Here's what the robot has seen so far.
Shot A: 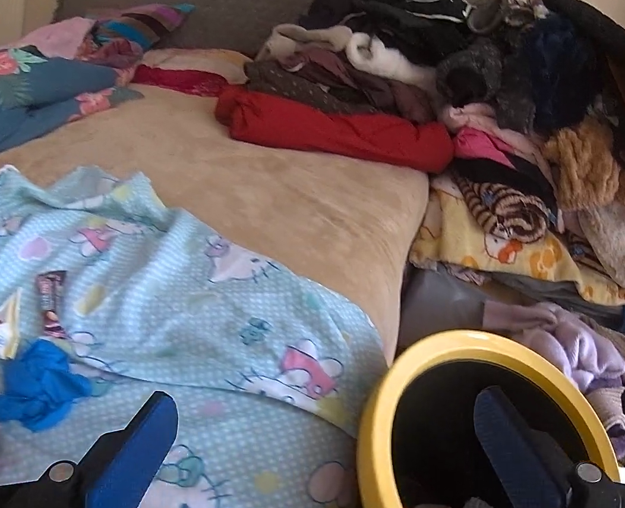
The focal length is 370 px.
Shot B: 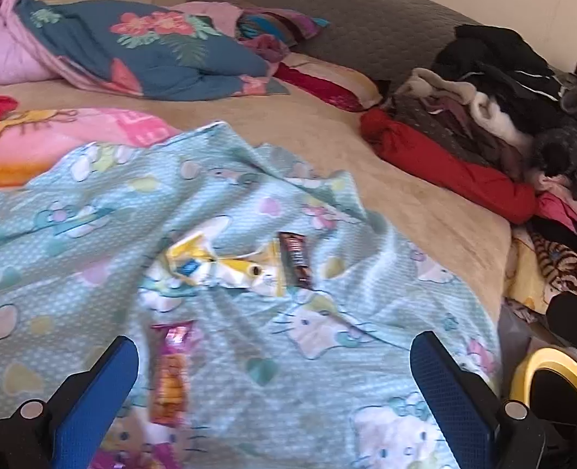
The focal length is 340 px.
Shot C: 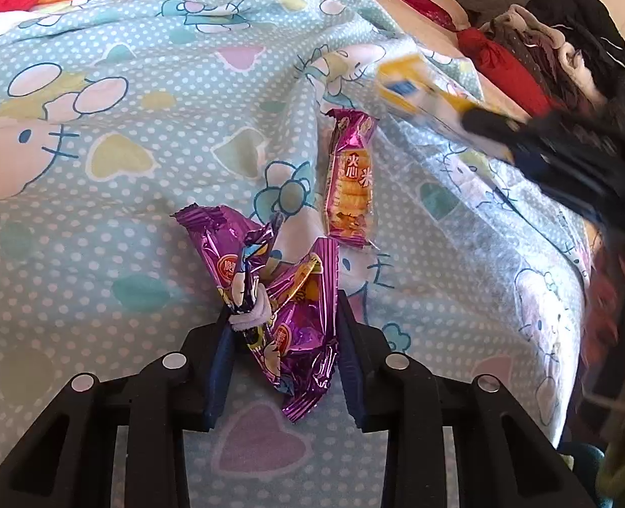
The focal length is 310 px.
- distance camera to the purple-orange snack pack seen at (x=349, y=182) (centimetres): 15.4
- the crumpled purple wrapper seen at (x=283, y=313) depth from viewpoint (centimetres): 9.8
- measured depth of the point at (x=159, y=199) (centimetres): 11.5
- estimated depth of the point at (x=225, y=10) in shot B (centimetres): 117.2
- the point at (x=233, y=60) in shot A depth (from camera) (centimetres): 119.5
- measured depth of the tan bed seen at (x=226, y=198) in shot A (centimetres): 51.3
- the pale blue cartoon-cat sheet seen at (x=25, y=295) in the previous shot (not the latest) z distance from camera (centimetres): 21.0
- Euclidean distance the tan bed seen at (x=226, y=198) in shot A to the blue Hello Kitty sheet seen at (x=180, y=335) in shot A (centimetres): 27.2
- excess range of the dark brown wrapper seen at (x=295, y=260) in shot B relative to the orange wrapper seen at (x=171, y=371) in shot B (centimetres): 13.7
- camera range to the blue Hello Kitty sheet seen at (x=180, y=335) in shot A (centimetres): 28.3
